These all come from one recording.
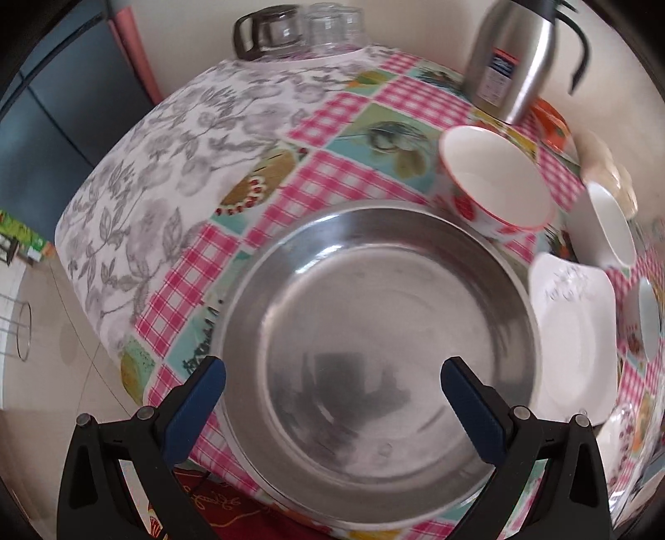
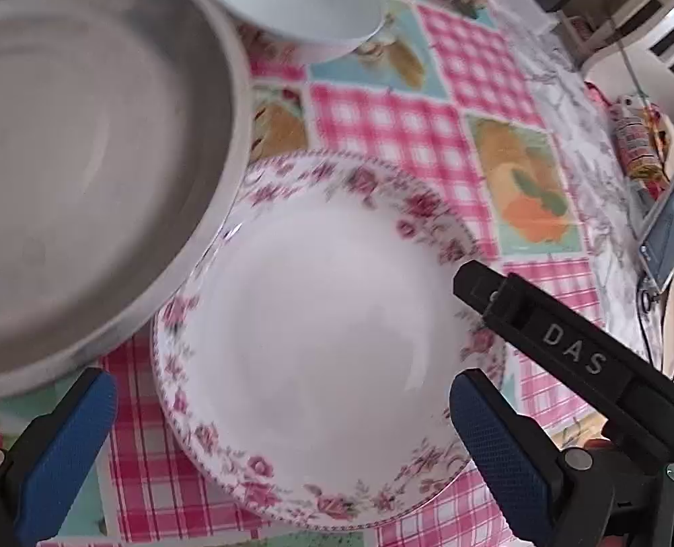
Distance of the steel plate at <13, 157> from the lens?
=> ~0.136 meters
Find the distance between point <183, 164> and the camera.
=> ~0.166 meters
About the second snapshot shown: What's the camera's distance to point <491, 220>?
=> ~0.277 meters
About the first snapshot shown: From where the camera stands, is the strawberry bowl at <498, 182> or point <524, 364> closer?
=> Point <524, 364>
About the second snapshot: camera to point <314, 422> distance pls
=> ~0.188 meters
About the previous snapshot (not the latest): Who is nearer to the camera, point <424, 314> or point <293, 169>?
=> Point <424, 314>
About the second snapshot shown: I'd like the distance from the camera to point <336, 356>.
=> ~0.201 meters
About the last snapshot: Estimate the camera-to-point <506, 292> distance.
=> ~0.120 meters
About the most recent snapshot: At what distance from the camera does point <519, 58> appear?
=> ~0.372 meters
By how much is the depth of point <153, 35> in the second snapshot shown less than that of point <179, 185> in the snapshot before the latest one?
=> 0.067 meters
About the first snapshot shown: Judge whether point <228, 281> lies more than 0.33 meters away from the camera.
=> No
